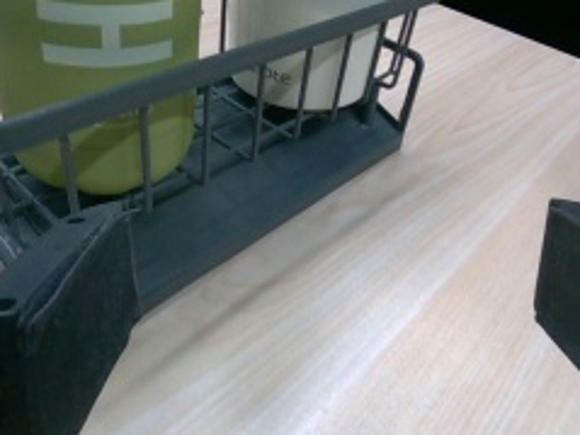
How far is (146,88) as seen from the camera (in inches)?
6.13

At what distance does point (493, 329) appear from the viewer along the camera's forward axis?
9.26 inches

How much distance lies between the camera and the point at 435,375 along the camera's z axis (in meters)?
0.214

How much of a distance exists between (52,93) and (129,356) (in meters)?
0.101

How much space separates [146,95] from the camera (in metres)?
0.157

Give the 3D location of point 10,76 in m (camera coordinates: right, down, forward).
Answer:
(-0.087, -0.044, 0.163)

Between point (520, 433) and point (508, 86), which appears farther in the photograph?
point (508, 86)

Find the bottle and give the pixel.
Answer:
(83,32)

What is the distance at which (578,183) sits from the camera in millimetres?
331

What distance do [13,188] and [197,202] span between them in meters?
0.075

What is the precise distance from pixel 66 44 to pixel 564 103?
0.390m

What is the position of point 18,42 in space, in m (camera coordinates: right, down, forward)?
(-0.080, -0.051, 0.153)

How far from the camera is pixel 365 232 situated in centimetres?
27.2

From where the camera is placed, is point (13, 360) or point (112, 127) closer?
point (13, 360)

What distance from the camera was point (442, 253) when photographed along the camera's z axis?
26.7 centimetres

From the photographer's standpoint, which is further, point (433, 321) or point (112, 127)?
point (433, 321)

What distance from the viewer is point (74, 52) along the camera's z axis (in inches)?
5.99

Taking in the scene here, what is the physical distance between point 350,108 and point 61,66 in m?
0.197
